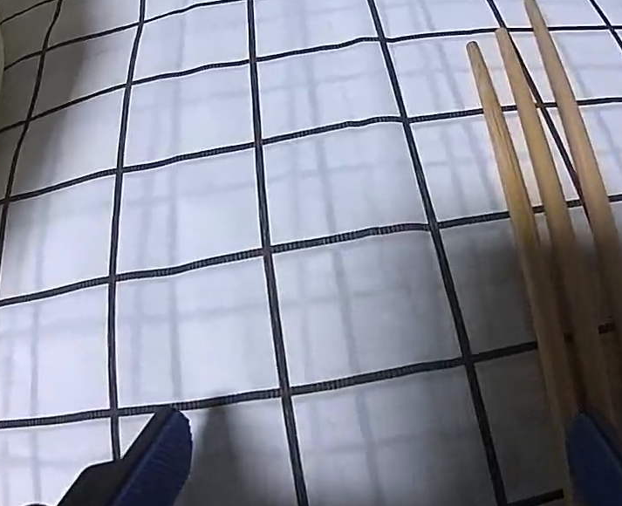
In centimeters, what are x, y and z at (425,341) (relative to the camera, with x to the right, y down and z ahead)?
(2.9, 2.3, 13.2)

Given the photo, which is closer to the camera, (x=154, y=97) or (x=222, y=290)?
(x=222, y=290)

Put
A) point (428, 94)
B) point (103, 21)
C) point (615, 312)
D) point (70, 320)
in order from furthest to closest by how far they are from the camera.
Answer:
point (103, 21) > point (428, 94) > point (70, 320) > point (615, 312)

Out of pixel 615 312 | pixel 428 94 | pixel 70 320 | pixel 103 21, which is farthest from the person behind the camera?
pixel 103 21

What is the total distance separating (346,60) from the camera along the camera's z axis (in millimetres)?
179

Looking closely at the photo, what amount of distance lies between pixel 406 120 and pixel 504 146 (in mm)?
32

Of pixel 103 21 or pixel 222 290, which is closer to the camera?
pixel 222 290

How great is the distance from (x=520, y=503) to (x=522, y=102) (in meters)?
0.12

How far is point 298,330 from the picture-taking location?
0.453ft

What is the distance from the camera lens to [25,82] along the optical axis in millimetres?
199

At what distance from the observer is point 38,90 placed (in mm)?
195

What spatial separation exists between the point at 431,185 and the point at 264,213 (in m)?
0.05

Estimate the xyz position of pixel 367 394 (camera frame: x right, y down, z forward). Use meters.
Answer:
(0.014, 0.035, 0.128)

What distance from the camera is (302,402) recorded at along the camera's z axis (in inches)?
5.09

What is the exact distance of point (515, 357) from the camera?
0.418 feet

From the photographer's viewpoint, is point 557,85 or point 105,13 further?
point 105,13

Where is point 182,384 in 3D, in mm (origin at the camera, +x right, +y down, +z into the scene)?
(-34, 34, 135)

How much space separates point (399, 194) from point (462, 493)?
8.4cm

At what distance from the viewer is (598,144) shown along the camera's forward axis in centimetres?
15.3

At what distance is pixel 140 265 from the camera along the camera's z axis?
152mm

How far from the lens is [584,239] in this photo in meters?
0.14

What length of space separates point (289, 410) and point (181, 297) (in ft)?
0.14

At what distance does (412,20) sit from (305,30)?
0.04m
